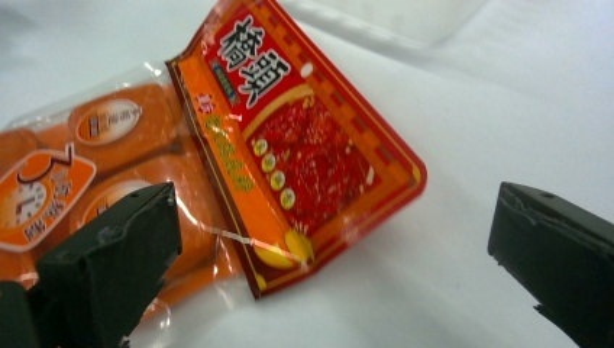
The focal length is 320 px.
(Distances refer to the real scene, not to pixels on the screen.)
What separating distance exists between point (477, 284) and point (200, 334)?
123 mm

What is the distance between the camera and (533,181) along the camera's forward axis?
161 mm

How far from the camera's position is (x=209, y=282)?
0.142 m

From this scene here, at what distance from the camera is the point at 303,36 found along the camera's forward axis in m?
0.168

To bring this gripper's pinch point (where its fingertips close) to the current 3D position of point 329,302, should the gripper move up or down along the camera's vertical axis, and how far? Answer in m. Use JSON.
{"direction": "down", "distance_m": 0.050}

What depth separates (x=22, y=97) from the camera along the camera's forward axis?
239mm

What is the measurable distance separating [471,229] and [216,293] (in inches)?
4.88

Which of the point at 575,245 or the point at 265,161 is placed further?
the point at 265,161

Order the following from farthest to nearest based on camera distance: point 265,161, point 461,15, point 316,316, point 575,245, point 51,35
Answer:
point 51,35
point 461,15
point 265,161
point 316,316
point 575,245

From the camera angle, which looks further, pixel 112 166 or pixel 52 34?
pixel 52 34

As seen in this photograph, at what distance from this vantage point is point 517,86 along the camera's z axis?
197mm

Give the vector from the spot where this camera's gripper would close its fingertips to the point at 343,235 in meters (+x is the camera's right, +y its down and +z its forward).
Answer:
(0.006, 0.018, 0.015)

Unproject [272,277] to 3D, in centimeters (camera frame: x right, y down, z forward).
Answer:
(-1.4, 4.4, 13.3)

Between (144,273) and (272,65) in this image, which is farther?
(272,65)

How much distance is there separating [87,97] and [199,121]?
117 mm

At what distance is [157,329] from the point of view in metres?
0.138

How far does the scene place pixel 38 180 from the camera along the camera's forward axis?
0.516 feet

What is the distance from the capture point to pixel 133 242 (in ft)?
0.217

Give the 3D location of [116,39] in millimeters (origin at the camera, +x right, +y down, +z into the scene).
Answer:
(-166, -117, 272)

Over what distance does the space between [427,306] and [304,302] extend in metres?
0.053

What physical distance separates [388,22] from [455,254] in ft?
0.557

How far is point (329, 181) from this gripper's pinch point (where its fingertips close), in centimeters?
2.4

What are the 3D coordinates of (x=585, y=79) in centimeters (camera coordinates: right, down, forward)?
(17.5, -5.9, 19.5)

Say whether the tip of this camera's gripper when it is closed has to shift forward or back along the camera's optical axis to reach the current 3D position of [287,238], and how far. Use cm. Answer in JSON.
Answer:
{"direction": "forward", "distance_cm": 2.6}

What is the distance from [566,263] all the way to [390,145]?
0.238 feet

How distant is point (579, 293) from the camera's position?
6.1 centimetres

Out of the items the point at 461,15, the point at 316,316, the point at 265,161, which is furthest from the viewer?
the point at 461,15
